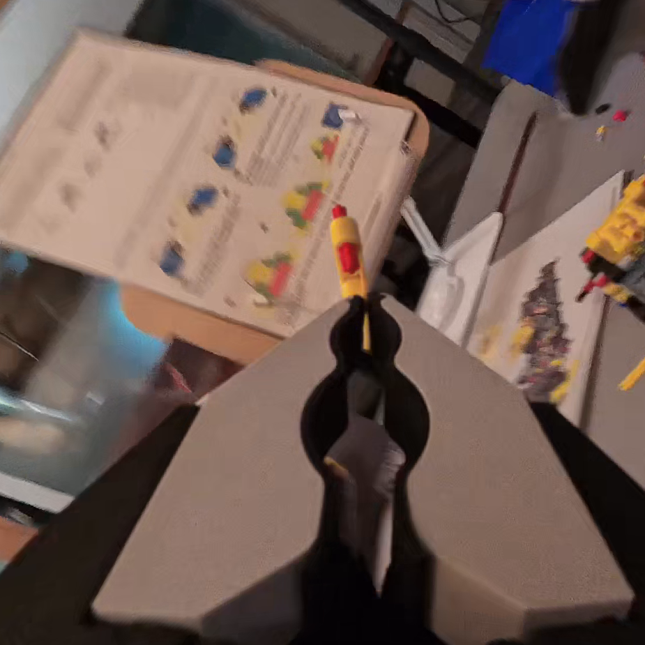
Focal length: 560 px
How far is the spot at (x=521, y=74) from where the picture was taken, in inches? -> 22.7 inches
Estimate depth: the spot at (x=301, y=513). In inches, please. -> 3.0 inches
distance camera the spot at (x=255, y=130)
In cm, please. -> 63.4 centimeters
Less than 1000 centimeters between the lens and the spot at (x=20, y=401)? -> yes
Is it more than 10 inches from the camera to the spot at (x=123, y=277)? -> yes
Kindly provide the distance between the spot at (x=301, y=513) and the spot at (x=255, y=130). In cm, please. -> 60.9 centimeters
